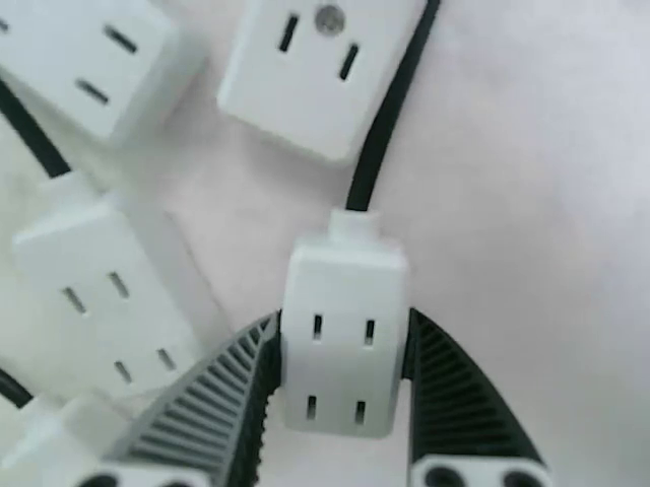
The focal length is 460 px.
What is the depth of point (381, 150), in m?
0.109
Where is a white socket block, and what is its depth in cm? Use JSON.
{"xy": [344, 284], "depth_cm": 10.0}
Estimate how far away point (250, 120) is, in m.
0.092
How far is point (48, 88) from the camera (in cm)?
9.2
